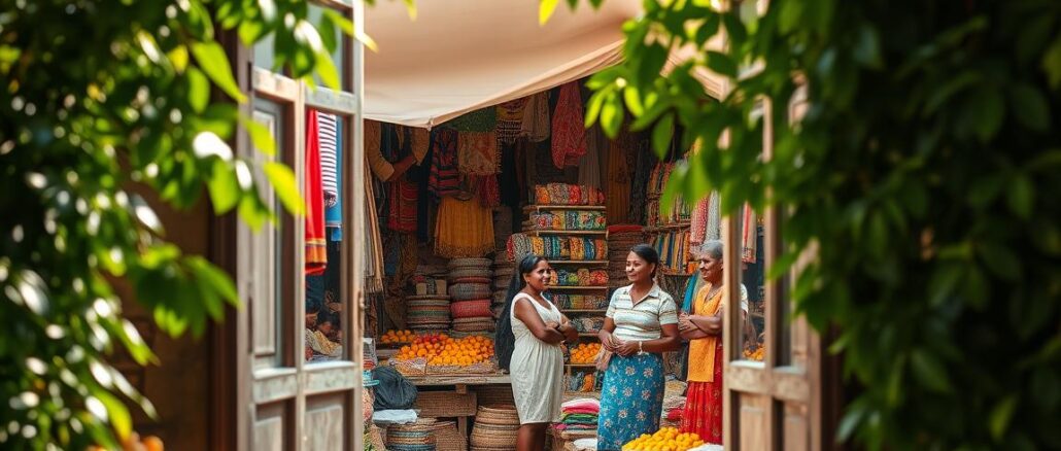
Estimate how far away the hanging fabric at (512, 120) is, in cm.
1073.4
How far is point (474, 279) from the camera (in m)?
10.836
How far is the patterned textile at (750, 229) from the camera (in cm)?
598.0
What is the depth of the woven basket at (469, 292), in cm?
1085.2
